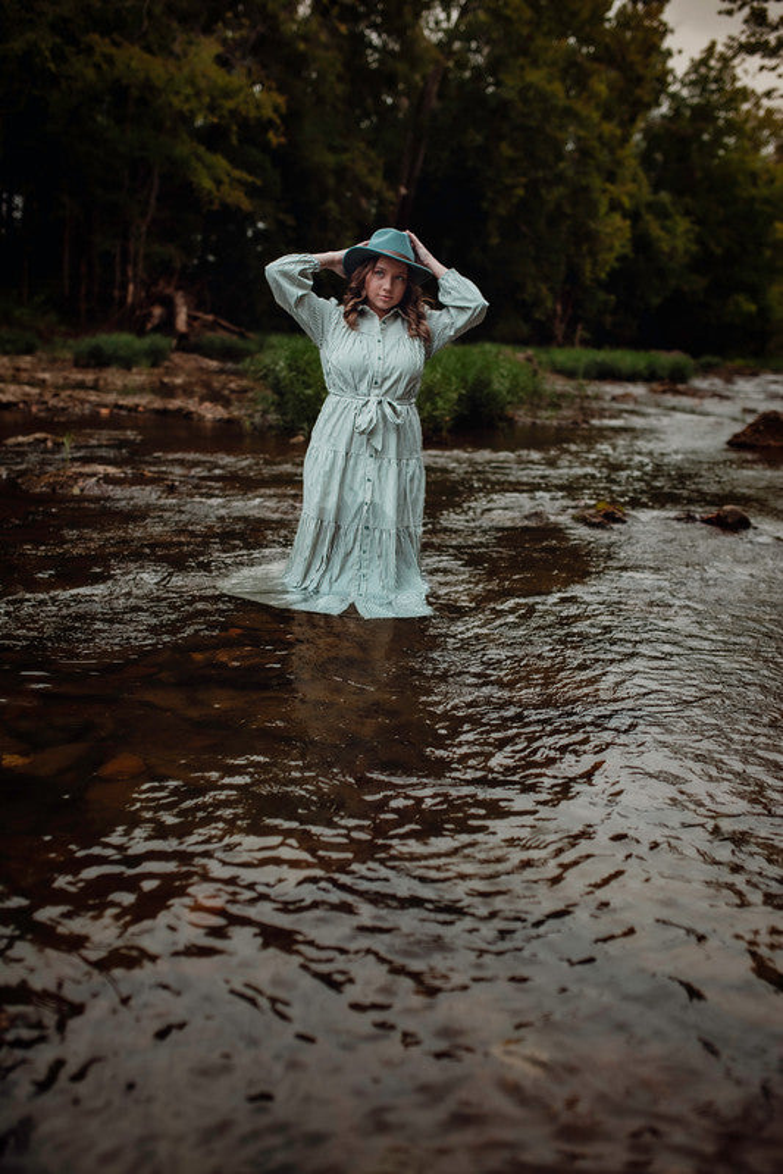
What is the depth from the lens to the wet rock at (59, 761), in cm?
300.8
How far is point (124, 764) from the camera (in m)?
2.990
